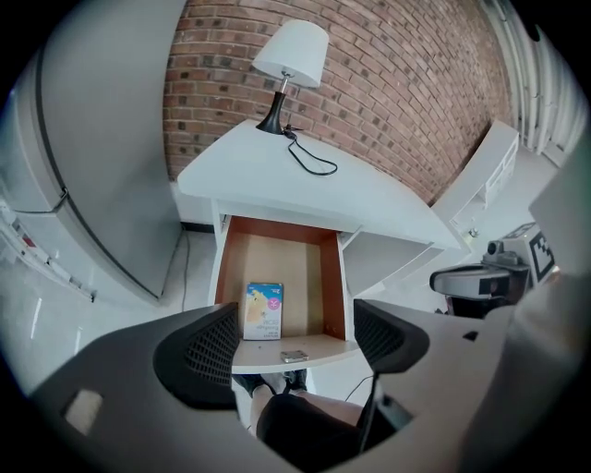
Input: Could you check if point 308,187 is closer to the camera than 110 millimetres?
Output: nope
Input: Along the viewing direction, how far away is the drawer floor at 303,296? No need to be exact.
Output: 375 millimetres
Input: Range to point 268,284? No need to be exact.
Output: 342 millimetres
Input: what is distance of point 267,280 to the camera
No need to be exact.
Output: 360 millimetres
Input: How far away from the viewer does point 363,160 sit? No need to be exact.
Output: 752 millimetres
